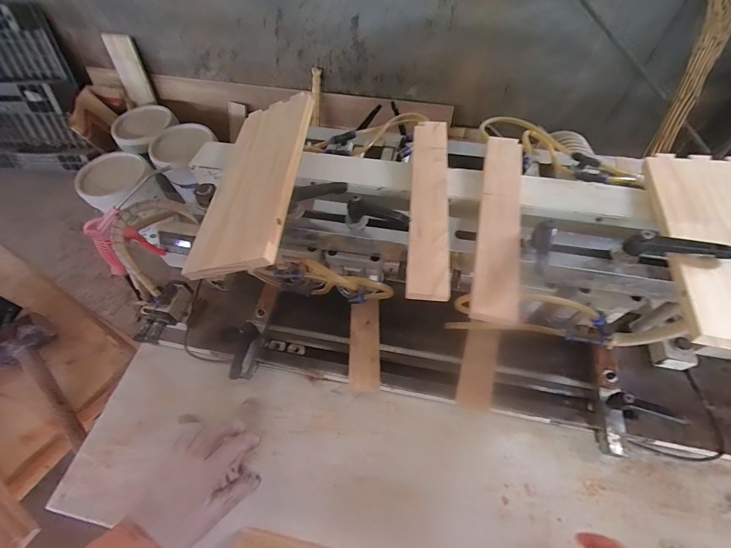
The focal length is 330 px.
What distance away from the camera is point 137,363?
52.8 cm

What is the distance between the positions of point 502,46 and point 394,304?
1.484m

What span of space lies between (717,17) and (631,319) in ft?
4.362

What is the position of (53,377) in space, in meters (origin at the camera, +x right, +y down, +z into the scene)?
(-0.518, 0.172, 0.548)

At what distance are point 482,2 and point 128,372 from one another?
1731 mm

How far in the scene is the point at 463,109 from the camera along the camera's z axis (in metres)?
1.636

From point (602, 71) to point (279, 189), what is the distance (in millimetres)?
1780

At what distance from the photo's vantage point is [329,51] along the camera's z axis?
1528 mm

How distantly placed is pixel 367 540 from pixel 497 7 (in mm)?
1793

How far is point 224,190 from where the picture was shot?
0.427 metres

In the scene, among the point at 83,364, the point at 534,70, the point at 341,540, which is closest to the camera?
the point at 341,540

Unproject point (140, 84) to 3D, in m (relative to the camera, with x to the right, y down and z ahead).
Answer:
(-1.082, -0.913, 1.592)

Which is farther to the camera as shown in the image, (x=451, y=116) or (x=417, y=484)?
(x=451, y=116)

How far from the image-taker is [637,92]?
1480 millimetres

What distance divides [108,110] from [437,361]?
71.34 inches

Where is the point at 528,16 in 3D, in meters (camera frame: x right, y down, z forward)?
(0.674, -1.067, 1.370)

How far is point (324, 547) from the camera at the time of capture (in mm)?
420

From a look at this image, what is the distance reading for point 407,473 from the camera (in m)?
0.466

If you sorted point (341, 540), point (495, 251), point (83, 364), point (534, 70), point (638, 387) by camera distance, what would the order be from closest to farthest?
point (495, 251) → point (341, 540) → point (638, 387) → point (83, 364) → point (534, 70)

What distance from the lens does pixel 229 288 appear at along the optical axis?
22.83 inches

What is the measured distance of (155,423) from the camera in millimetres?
483

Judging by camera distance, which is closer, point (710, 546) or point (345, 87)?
point (710, 546)

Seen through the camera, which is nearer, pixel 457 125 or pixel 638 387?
pixel 638 387
